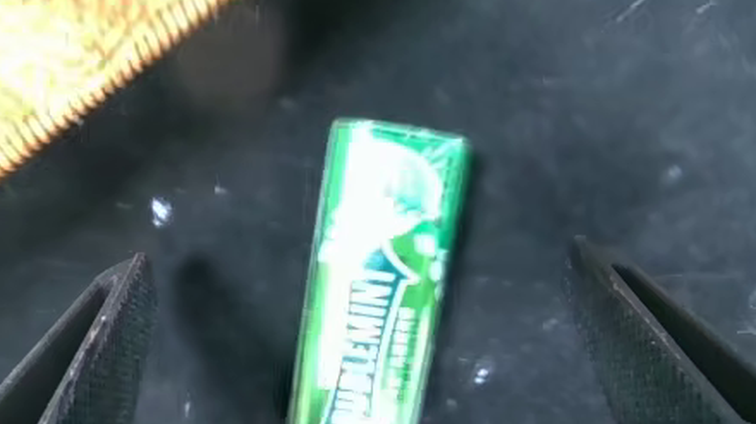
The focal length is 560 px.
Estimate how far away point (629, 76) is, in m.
0.129
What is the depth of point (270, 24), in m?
0.129
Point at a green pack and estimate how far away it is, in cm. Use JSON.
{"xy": [382, 304], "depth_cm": 12.0}
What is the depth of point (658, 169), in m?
0.131
